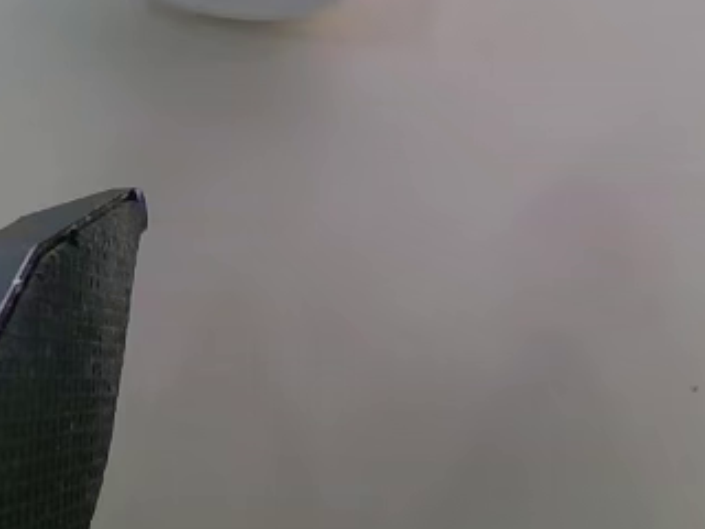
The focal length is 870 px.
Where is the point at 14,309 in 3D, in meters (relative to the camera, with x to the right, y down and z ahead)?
(-0.026, 0.003, 0.069)

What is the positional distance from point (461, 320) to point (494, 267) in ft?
0.033

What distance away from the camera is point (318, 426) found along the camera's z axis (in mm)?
103

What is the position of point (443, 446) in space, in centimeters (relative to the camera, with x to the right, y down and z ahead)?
(1.1, 2.1, 10.3)

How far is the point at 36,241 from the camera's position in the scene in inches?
2.95

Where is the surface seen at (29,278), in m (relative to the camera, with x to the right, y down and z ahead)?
(-0.026, 0.001, 0.071)

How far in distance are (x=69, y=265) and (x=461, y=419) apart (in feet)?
0.164

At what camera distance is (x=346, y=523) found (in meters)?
0.097

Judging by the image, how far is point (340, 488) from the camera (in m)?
0.100

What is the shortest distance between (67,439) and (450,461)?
0.045 metres

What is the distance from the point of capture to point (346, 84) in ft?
0.482

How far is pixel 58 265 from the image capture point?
76 mm

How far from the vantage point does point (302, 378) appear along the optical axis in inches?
4.20

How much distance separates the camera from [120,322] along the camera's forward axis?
90 mm

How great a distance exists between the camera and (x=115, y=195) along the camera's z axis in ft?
0.303

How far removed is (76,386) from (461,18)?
0.110m
